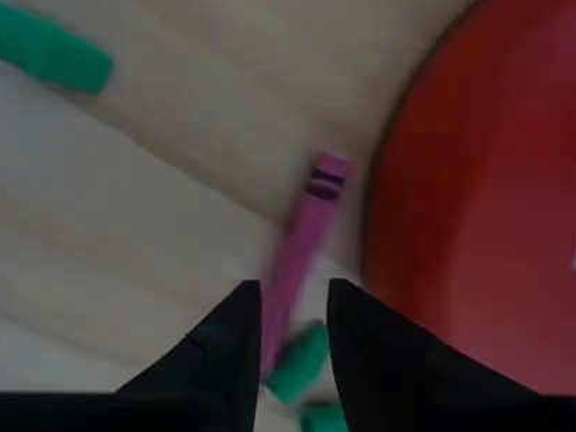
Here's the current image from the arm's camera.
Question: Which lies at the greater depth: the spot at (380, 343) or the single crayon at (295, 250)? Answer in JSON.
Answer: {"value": "single crayon at (295, 250)"}

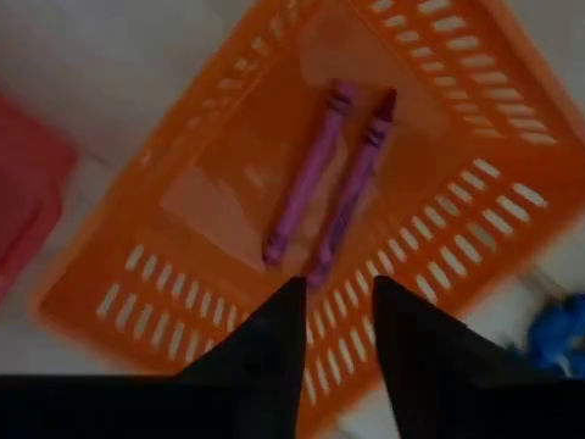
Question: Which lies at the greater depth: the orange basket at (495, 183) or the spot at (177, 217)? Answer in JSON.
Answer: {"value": "spot at (177, 217)"}

